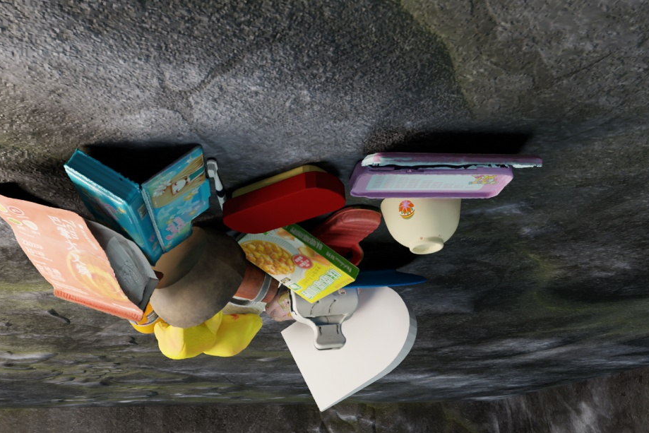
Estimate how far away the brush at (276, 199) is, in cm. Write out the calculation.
Opposite edges: (223, 221), (343, 184)
Real size across the line of sight ~ 16.9 cm
Apparent size = sqrt((343 - 223)**2 + (221 - 184)**2) = 126 px
Focal length ~ 650 px
Depth = focal length * real size / apparent size = 650 * 16.9 / 126 = 87.2 cm
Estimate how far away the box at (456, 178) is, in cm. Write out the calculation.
Opposite edges: (355, 165), (542, 165)
Real size across the line of sight ~ 23.7 cm
Apparent size = 542 - 355 = 187 px
Depth = focal length * real size / apparent size = 650 * 23.7 / 187 = 82.4 cm
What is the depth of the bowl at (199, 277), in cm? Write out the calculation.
Opposite edges: (156, 313), (237, 242)
Real size across the line of sight ~ 16.0 cm
Apparent size = sqrt((237 - 156)**2 + (313 - 242)**2) = 108 px
Depth = focal length * real size / apparent size = 650 * 16.0 / 108 = 96.3 cm
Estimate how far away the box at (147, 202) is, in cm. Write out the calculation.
Opposite edges: (71, 180), (209, 181)
Real size across the line of sight ~ 18.0 cm
Apparent size = sqrt((209 - 71)**2 + (181 - 180)**2) = 138 px
Depth = focal length * real size / apparent size = 650 * 18.0 / 138 = 84.8 cm
